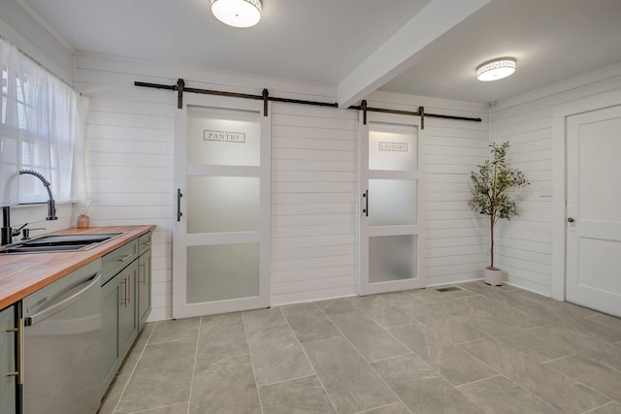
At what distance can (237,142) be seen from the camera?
3.21 meters

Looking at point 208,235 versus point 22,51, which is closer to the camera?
point 22,51

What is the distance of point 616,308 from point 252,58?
187 inches

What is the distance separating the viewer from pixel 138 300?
240 centimetres

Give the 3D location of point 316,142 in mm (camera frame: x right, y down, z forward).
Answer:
(78, -806, 3512)

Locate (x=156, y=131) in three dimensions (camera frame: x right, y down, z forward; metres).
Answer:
(-1.61, -0.79, 2.97)

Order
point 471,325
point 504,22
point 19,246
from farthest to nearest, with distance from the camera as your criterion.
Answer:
point 471,325
point 504,22
point 19,246

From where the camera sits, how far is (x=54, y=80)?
2326mm

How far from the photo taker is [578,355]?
2.33 meters

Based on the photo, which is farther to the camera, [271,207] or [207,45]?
[271,207]

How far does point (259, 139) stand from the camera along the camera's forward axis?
327cm

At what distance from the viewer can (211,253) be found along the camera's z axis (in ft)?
10.3

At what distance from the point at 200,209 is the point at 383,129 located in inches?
100

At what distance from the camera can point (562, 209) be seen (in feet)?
11.7

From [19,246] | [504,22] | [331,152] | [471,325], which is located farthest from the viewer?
[331,152]

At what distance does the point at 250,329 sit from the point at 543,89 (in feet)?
15.2

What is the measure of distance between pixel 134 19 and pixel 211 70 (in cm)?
90

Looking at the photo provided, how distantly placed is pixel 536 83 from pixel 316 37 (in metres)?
3.00

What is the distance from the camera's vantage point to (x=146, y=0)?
2.05 meters

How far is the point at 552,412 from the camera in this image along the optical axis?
1719 mm

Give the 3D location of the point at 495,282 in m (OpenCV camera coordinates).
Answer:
(2.68, 1.10, 4.10)

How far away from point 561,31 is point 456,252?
2853 millimetres

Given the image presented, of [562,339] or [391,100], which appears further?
[391,100]
